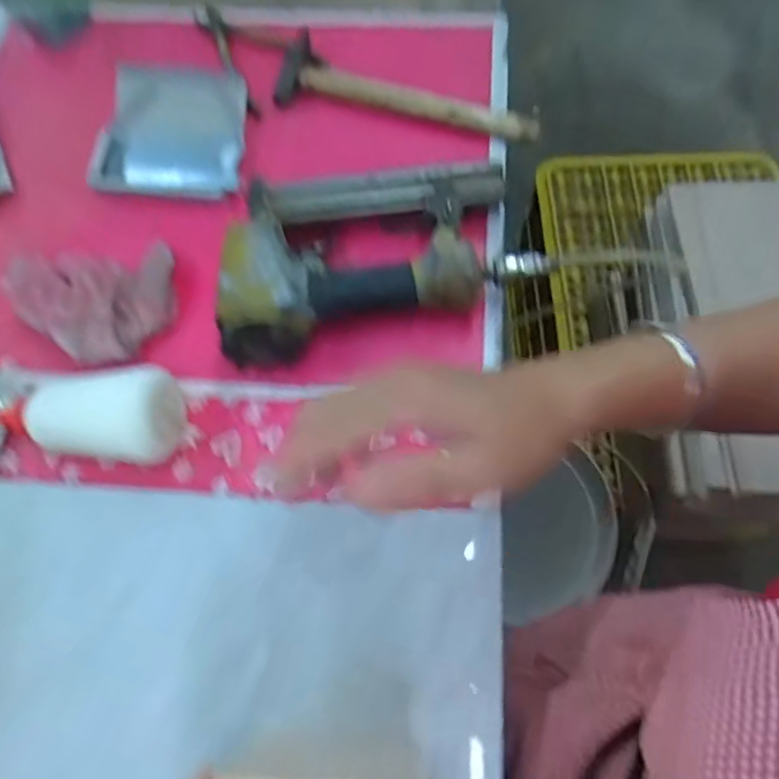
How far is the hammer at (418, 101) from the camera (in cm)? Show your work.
Edges: (275, 84), (540, 124)
Physical size across the line of sight ≈ 25.0 cm
Apparent size = √((540 - 275)² + (124 - 84)²) = 268 px
Focal length ≈ 590 px
Depth = focal length × physical size / apparent size = 590 × 25.0 / 268 = 55.0 cm
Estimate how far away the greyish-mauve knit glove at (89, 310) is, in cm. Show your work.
Edges: (6, 296), (176, 297)
Physical size across the line of sight ≈ 13.5 cm
Apparent size = √((176 - 6)² + (297 - 296)²) = 170 px
Depth = focal length × physical size / apparent size = 590 × 13.5 / 170 = 46.9 cm
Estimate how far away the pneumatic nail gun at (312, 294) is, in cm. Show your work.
Edges: (217, 283), (482, 263)
Physical size across the line of sight ≈ 20.8 cm
Apparent size = √((482 - 217)² + (283 - 263)²) = 266 px
Depth = focal length × physical size / apparent size = 590 × 20.8 / 266 = 46.1 cm
